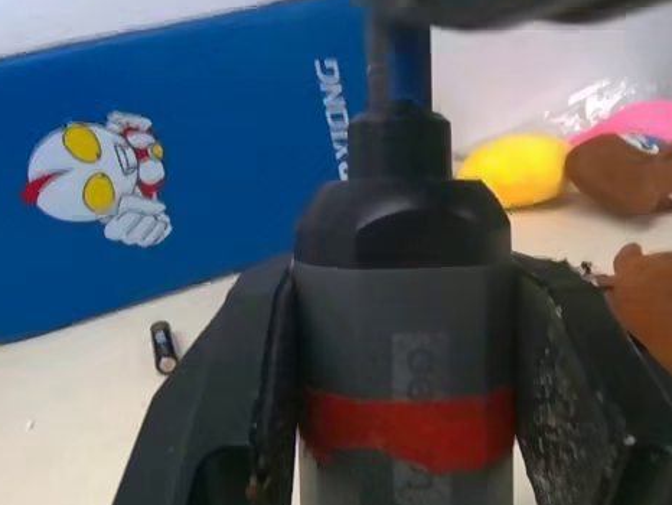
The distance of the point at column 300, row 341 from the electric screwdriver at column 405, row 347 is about 0.018 m.
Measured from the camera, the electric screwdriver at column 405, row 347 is 0.079 m away.
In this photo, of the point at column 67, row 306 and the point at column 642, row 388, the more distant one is the point at column 67, row 306.
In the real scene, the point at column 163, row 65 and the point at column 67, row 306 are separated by 0.188 m, point to point.
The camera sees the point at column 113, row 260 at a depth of 0.420 m.
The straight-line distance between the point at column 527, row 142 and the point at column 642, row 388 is 0.434 m.
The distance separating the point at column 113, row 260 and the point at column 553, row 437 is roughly 0.396 m.
